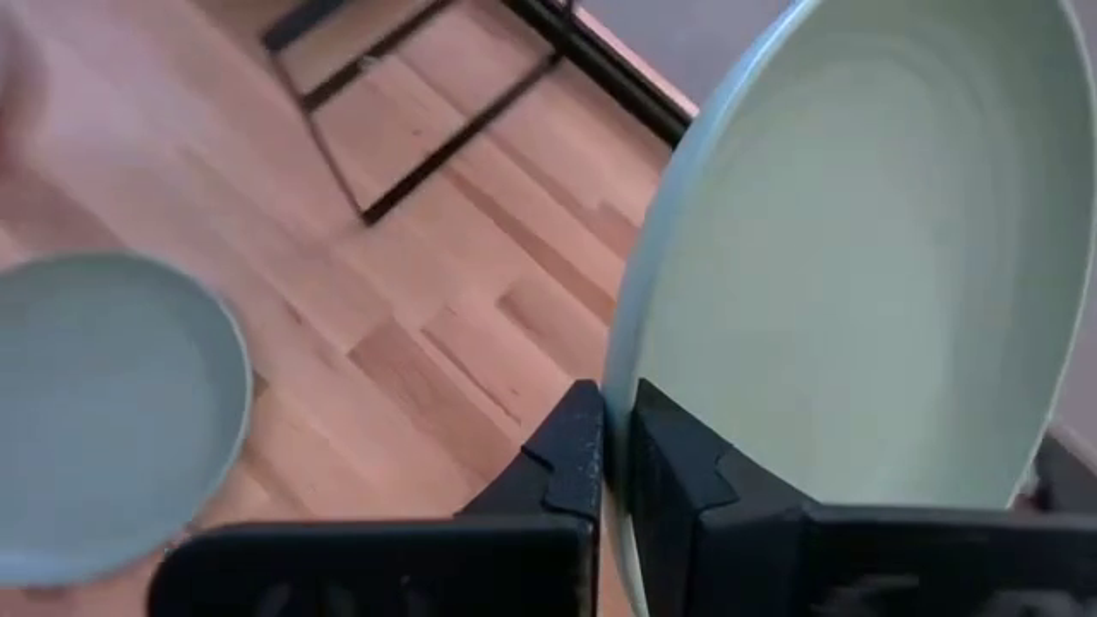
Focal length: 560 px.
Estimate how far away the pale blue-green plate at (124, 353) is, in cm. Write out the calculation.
Actual size ≈ 17.9 cm
Edges: (125, 254), (125, 563)
Apparent size = 563 − 254 = 309 px
Distance = focal length × actual size / apparent size = 560 × 17.9 / 309 = 32.4 cm
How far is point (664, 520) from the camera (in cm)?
7.2
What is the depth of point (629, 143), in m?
0.424
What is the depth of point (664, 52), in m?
0.443
